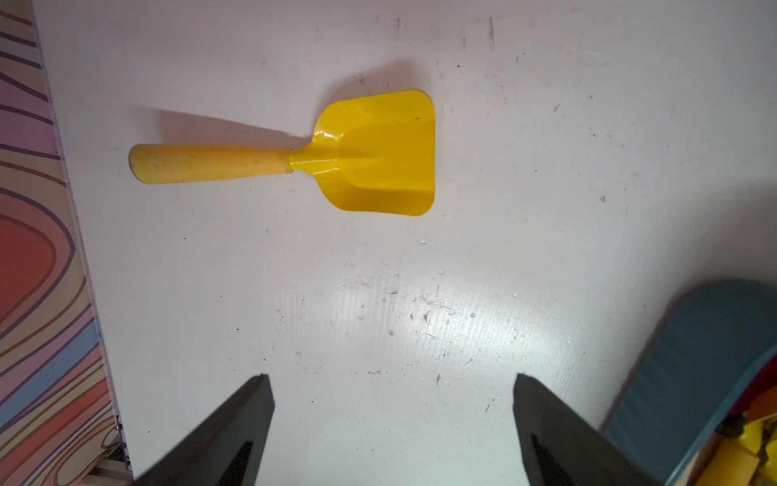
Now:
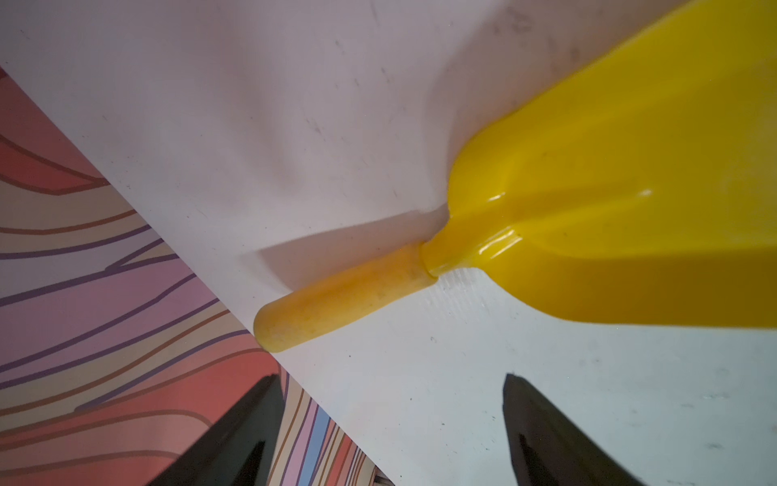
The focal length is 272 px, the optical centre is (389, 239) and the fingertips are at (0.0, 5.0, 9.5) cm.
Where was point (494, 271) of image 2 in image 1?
[320, 180]
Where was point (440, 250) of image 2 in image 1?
[300, 154]
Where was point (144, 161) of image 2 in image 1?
out of view
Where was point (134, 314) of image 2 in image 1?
out of view
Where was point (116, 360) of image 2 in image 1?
out of view
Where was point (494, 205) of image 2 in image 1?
[333, 146]
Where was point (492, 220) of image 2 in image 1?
[329, 151]
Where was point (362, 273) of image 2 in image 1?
[249, 147]
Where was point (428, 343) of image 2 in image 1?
[259, 232]
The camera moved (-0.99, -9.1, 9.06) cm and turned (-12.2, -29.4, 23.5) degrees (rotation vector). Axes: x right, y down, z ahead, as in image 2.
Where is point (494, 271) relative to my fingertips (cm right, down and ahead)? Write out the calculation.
Match in image 1: (320, 180)
Lens distortion: small
Corrected for the turn = (320, 180) rotated by (12.2, 29.4, -23.5) degrees = (428, 123)
Shift in y = 123 − 271 = -148 px
Pixels from centre = 123 − 239 = -116 px
Depth = (focal length × move down − pixels from centre × move ahead) / shift = (272 × (-9.1) − (-116) × 9.06) / (-148) = (-2475.2 − (-1050.96)) / (-148) = -1424.24 / (-148) = 9.6 cm
Right of the camera = (x − centre x) × depth / focal length = (494 − 389) × 9.6 / 272 = 3.7 cm
Down from the camera = (y − centre y) × depth / focal length = (271 − 239) × 9.6 / 272 = 1.1 cm
From the fingertips = (right, down, depth) − fingertips = (3.7, 1.1, 9.6) − (0.0, 5.0, 9.5) = (3.7, -3.9, 0.1) cm
Between the fingers? no
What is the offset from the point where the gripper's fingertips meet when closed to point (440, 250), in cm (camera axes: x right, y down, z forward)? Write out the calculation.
Match in image 1: (300, 154)
Lens distortion: small
Corrected for the turn = (300, 154) rotated by (12.2, 29.4, -23.5) degrees = (399, 110)
Shift in y = 110 − 250 = -140 px
Pixels from centre = 110 − 239 = -129 px
Depth = (focal length × move down − pixels from centre × move ahead) / shift = (272 × (-9.1) − (-129) × 9.06) / (-140) = (-2475.2 − (-1168.74)) / (-140) = -1306.46 / (-140) = 9.3 cm
Right of the camera = (x − centre x) × depth / focal length = (440 − 389) × 9.3 / 272 = 1.7 cm
Down from the camera = (y − centre y) × depth / focal length = (250 − 239) × 9.3 / 272 = 0.4 cm
From the fingertips = (right, down, depth) − fingertips = (1.7, 0.4, 9.3) − (0.0, 5.0, 9.5) = (1.7, -4.6, -0.2) cm
Between the fingers? no
